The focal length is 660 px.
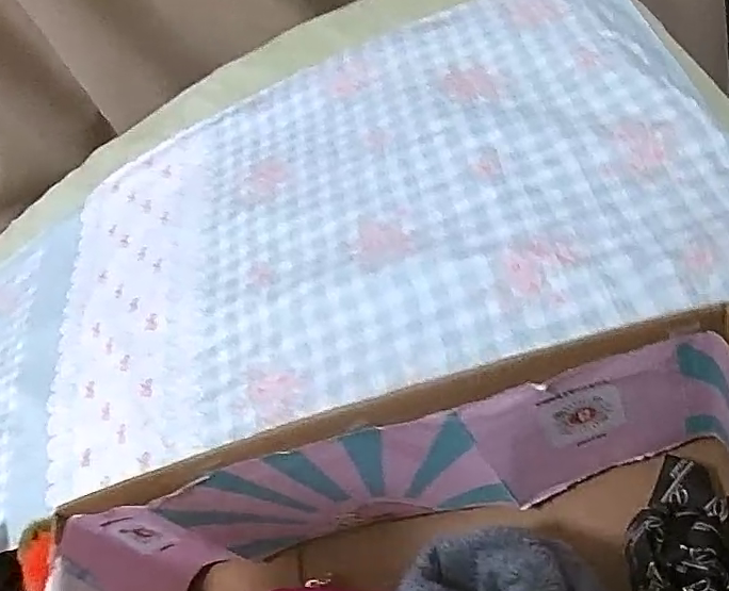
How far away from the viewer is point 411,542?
27.7 cm

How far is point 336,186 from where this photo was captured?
45.8 cm

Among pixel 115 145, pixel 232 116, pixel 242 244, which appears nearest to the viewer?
pixel 242 244

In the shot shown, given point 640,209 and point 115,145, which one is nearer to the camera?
point 640,209

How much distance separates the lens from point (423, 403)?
217 mm

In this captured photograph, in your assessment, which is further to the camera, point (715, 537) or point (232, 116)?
point (232, 116)

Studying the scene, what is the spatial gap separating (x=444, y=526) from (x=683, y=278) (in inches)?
6.45

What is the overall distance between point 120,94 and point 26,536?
1.868ft

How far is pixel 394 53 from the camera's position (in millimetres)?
530

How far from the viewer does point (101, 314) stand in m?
0.529

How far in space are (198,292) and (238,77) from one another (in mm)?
293

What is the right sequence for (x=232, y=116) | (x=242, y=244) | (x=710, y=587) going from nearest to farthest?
1. (x=710, y=587)
2. (x=242, y=244)
3. (x=232, y=116)

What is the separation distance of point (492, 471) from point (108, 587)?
7.63 inches

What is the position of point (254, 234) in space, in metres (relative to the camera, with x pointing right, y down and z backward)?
(-0.081, -0.046, -0.475)

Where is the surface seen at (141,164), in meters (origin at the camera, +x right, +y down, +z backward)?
(-0.229, -0.141, -0.634)

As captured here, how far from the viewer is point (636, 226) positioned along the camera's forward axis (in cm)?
32.2

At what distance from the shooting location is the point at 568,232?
34.0 centimetres

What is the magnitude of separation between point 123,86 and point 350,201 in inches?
18.55

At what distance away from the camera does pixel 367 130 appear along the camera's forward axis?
48.2 cm

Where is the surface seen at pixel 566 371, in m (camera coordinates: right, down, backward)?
(0.064, 0.023, -0.200)

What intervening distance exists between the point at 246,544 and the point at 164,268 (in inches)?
10.93

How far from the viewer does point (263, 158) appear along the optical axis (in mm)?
528

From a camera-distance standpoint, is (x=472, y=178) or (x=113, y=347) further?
(x=113, y=347)
